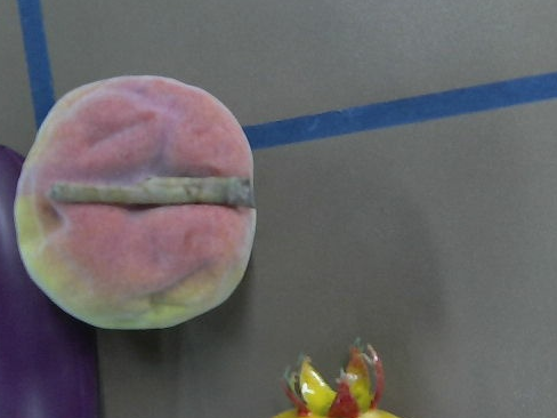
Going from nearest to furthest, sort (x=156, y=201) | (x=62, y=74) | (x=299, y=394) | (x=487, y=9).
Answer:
(x=156, y=201)
(x=299, y=394)
(x=487, y=9)
(x=62, y=74)

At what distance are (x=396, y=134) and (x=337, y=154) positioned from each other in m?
0.024

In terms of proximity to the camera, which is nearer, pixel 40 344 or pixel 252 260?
pixel 40 344

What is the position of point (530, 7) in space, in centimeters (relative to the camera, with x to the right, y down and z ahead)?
(9.6, -7.7, 19.6)

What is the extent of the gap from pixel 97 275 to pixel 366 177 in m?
0.106

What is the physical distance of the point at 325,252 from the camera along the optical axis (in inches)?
8.12

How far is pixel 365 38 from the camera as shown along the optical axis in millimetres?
204

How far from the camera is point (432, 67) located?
0.201 meters

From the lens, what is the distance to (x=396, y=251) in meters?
0.203

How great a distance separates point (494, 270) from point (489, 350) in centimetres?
3.0

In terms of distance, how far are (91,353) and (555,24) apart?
21.5cm

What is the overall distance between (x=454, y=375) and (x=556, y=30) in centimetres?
13.7

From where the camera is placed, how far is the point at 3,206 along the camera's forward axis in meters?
0.190

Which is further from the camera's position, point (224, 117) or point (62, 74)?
point (62, 74)

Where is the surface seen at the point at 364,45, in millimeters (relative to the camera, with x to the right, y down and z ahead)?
(34, -64, 204)

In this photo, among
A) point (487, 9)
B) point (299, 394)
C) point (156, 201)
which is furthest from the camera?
point (487, 9)

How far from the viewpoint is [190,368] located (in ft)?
0.699

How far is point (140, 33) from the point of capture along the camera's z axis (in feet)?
0.713

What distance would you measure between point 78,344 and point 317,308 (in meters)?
0.089

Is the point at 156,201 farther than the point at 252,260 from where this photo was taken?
No

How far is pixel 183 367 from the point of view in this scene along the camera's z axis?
21.4 cm

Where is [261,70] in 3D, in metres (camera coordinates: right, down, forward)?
(-0.007, -0.056, 0.210)

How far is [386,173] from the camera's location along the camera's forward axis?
0.203m
